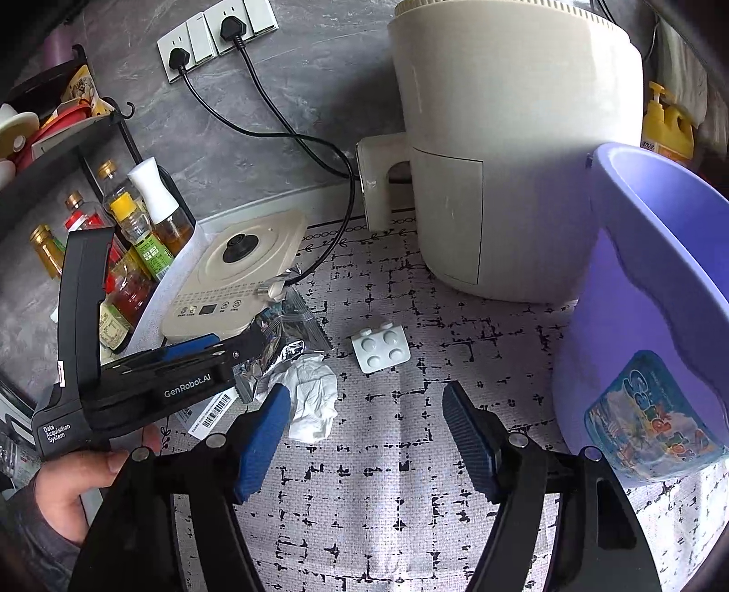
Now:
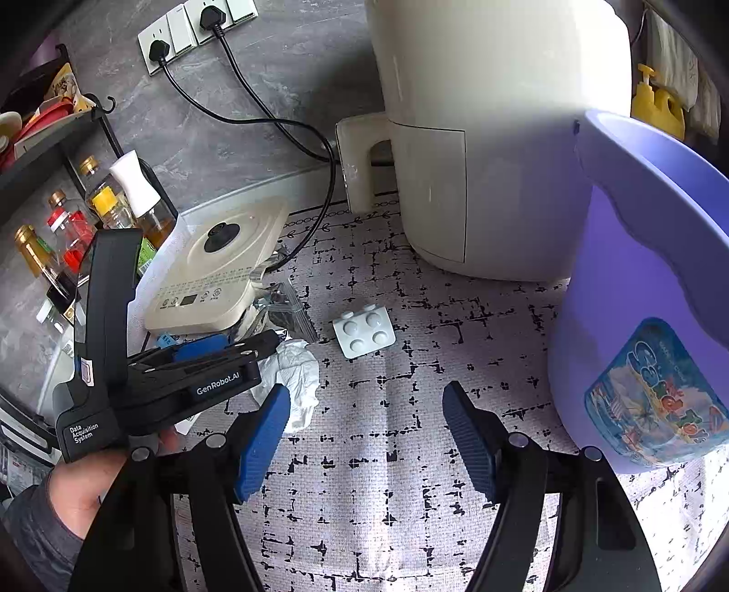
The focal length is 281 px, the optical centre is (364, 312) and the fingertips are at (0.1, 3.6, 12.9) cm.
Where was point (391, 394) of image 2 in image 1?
[405, 408]
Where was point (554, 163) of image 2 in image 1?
[566, 194]
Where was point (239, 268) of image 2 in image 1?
[259, 281]
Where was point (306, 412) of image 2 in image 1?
[326, 424]
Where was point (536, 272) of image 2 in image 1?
[546, 294]
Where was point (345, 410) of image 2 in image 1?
[361, 422]
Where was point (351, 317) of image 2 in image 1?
[370, 334]
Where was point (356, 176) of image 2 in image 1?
[375, 195]
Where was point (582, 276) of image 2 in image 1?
[586, 304]
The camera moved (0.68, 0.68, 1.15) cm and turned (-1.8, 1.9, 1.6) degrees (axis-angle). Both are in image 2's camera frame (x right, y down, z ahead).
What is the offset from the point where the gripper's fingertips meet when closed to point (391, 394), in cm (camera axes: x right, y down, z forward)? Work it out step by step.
In image 1: (405, 408)
Lens distortion: small
Corrected for the turn = (405, 408) rotated by (1.8, -1.9, -1.6) degrees = (398, 397)
Shift in x = 398 - 391 = 7 px, too small to triangulate
Estimated depth ≈ 19.1 cm
Right of the camera ≈ 1.9 cm
Down from the camera ≈ 5.8 cm
From the fingertips = (right, down, depth) - fingertips = (1.9, 5.8, 19.1) - (0.1, 3.6, 12.9) = (1.8, 2.2, 6.2) cm
If I closed now, would that point be between the fingertips? no
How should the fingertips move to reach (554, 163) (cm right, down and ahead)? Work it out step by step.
In image 1: (566, 194)
Lens distortion: too large to triangulate
Estimated depth ≈ 12.6 cm
Right of the camera ≈ 11.9 cm
Down from the camera ≈ -9.3 cm
From the fingertips = (right, down, depth) - fingertips = (11.9, -9.3, 12.6) - (0.1, 3.6, 12.9) = (11.8, -12.9, -0.3) cm
If I closed now, would that point be between the fingertips? no
